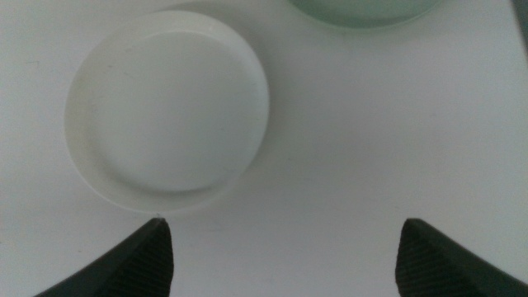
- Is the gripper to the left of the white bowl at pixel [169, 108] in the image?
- No.
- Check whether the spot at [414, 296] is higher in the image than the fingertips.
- No.
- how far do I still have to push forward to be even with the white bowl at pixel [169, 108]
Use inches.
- About 9.3in.
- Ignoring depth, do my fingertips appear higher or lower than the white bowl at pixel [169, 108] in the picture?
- Lower.
